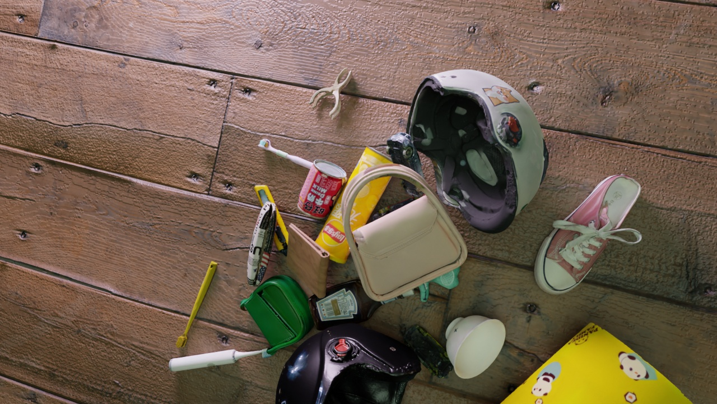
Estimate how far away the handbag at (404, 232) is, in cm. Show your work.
Opposite edges: (368, 168), (423, 283)
Real size ~ 21.3 cm
Size in the image = sqrt((423 - 368)**2 + (283 - 168)**2) = 127 px
Focal length ~ 510 px
Distance = focal length * real size / size in the image = 510 * 21.3 / 127 = 85.5 cm
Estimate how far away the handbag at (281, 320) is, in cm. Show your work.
Opposite edges: (262, 282), (297, 341)
Real size ~ 13.2 cm
Size in the image = sqrt((297 - 262)**2 + (341 - 282)**2) = 69 px
Distance = focal length * real size / size in the image = 510 * 13.2 / 69 = 97.6 cm
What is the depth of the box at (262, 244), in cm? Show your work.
Opposite edges: (271, 202), (251, 285)
Real size ~ 16.1 cm
Size in the image = sqrt((271 - 251)**2 + (285 - 202)**2) = 85 px
Distance = focal length * real size / size in the image = 510 * 16.1 / 85 = 96.6 cm
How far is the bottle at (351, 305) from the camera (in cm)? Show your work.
Opposite edges: (314, 323), (385, 303)
Real size ~ 13.8 cm
Size in the image = sqrt((385 - 314)**2 + (323 - 303)**2) = 74 px
Distance = focal length * real size / size in the image = 510 * 13.8 / 74 = 95.1 cm
